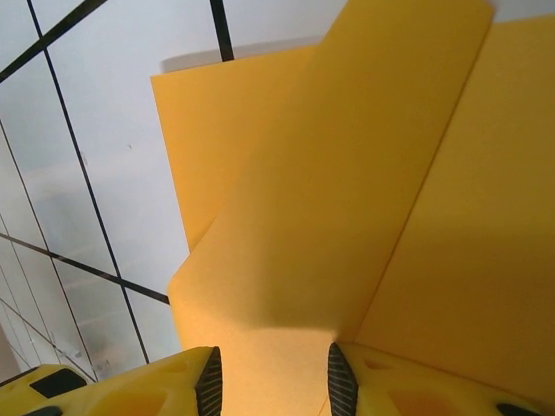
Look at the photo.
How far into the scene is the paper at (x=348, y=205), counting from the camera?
77 millimeters
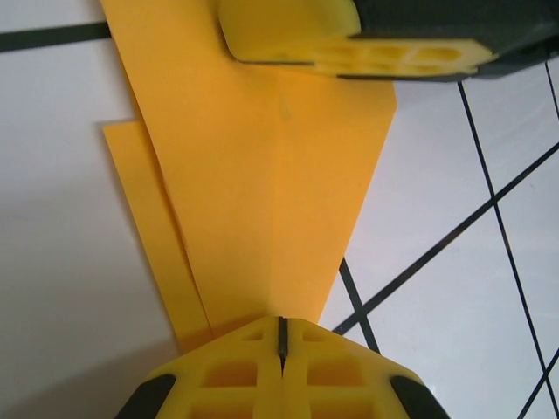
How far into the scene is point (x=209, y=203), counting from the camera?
88 millimeters
